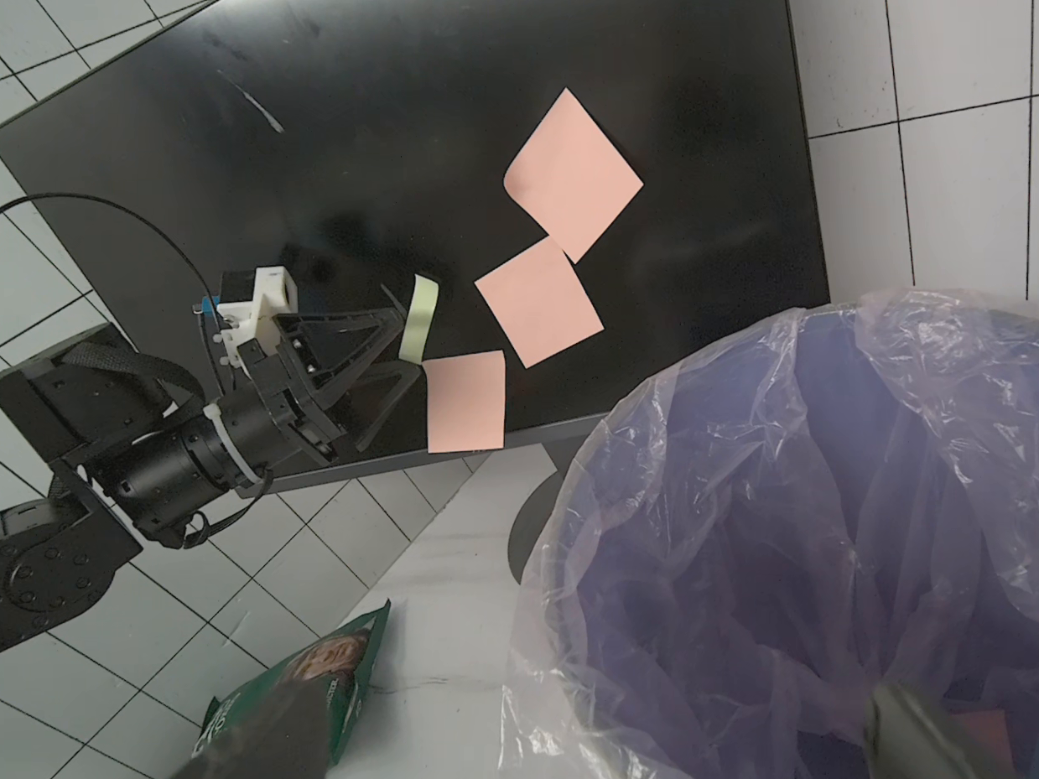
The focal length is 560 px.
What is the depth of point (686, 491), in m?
0.325
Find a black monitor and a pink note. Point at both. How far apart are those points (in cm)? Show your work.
Black monitor: at (311, 128), depth ≈ 40.8 cm
Pink note: at (574, 181), depth ≈ 38.8 cm
Offset in the image plane ≈ 19.6 cm
Depth offset = 40.8 − 38.8 = 2.0 cm
Total distance = √(offset in the image plane² + depth offset²) = √(19.6² + 2.0²) = 19.7 cm
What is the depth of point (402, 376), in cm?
42.0
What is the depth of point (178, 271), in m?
0.496
